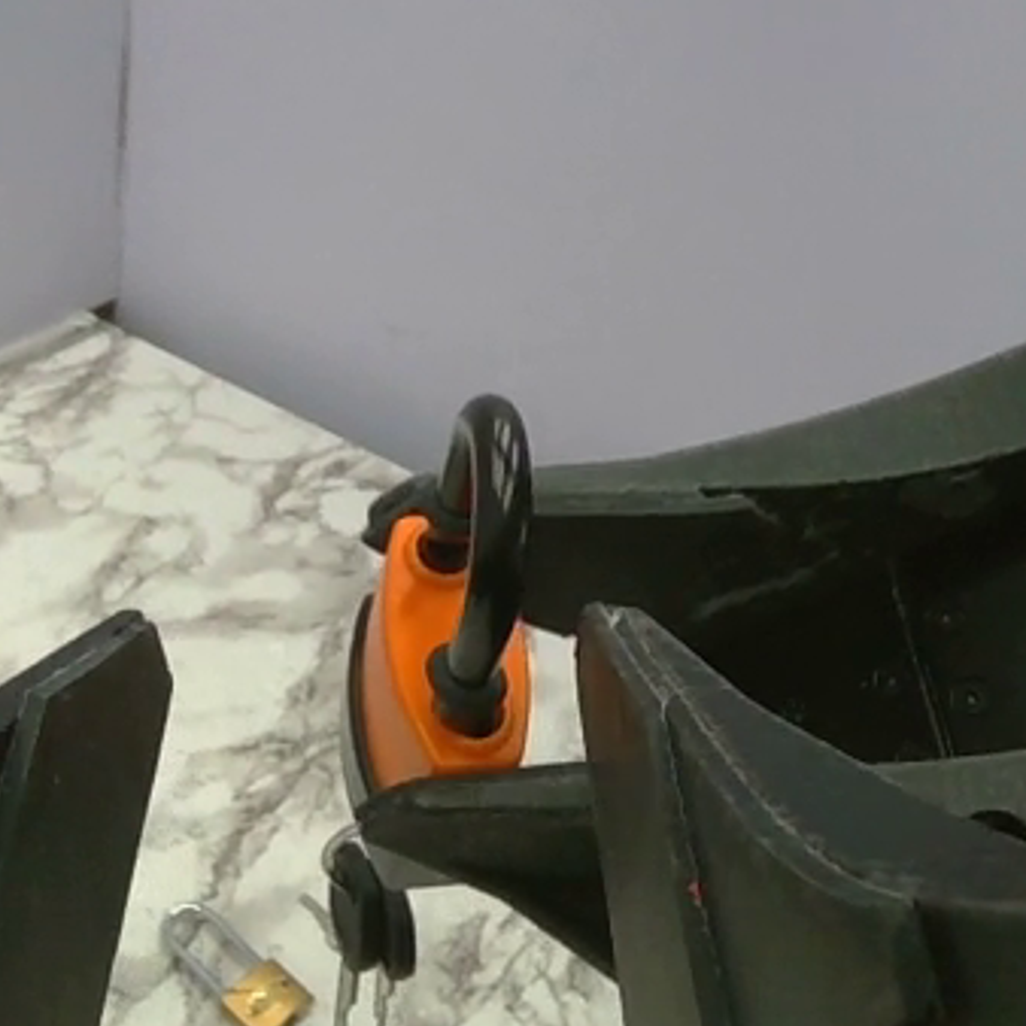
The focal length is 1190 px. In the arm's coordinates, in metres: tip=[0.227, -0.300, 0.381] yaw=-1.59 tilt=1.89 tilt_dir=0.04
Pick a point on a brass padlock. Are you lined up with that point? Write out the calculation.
Brass padlock: pixel (265, 1000)
Going straight down, the gripper lands: below the picture
Offset right in the picture ≈ 0.004 m
Offset up in the picture ≈ 0.187 m
Picture right, in the arm's axes = (cos(yaw), sin(yaw)) = (cos(-1.59), sin(-1.59)) = (-0.019, -1.000)
Picture up, in the arm's axes = (-sin(yaw), cos(yaw)) = (1.000, -0.019)
Move = offset right × picture right + offset up × picture up = 0.004 × (-0.019, -1.000) + 0.187 × (1.000, -0.019) = (0.187, -0.008) m
Target = tip + move = (0.227, -0.300) + (0.187, -0.008) = (0.414, -0.308) m
Distance to move = √(0.187² + (-0.008)²) = 0.187 m
Lined up (within 0.02 m)? 0.187 ≥ 0.02, so no
